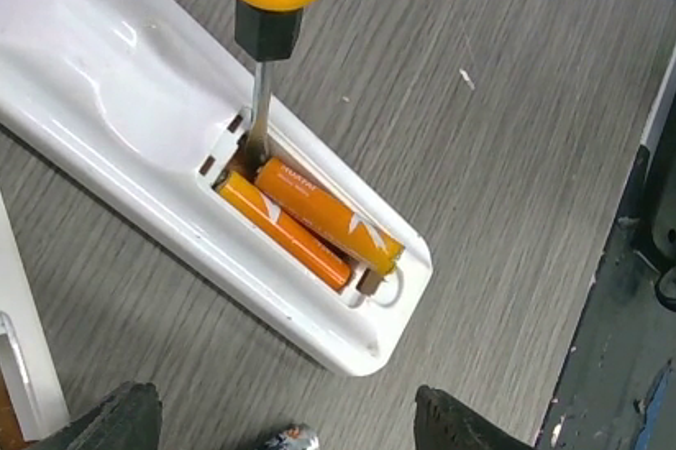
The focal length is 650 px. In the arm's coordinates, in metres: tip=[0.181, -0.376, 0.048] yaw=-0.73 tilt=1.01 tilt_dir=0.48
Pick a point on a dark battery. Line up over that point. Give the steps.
Dark battery: pixel (289, 449)
Where the gripper would land: (227, 390)
Gap right in the picture ≈ 0.017 m
Gap up in the picture ≈ -0.017 m
Picture right, in the arm's axes = (cos(yaw), sin(yaw)) = (cos(-0.73), sin(-0.73)) = (0.745, -0.667)
Picture up, in the arm's axes = (-sin(yaw), cos(yaw)) = (0.667, 0.745)
Move = gap right * picture right + gap up * picture up = 0.017 * (0.745, -0.667) + (-0.017) * (0.667, 0.745) = (0.001, -0.024) m
Goal = tip + move = (0.181, -0.376) + (0.001, -0.024) = (0.182, -0.400) m
Length of the move = sqrt(0.001^2 + (-0.024)^2) = 0.024 m
Lined up before the move (within 0.02 m)? 0.024 >= 0.02, so no
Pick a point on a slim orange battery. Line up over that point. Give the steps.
Slim orange battery: pixel (278, 181)
Where the gripper would land: (227, 390)
Gap right in the picture ≈ 0.004 m
Gap up in the picture ≈ 0.054 m
Picture right, in the arm's axes = (cos(yaw), sin(yaw)) = (cos(-0.73), sin(-0.73)) = (0.745, -0.667)
Picture up, in the arm's axes = (-sin(yaw), cos(yaw)) = (0.667, 0.745)
Move = gap right * picture right + gap up * picture up = 0.004 * (0.745, -0.667) + 0.054 * (0.667, 0.745) = (0.039, 0.038) m
Goal = tip + move = (0.181, -0.376) + (0.039, 0.038) = (0.220, -0.338) m
Length of the move = sqrt(0.039^2 + 0.038^2) = 0.054 m
Lined up before the move (within 0.02 m)? 0.054 >= 0.02, so no
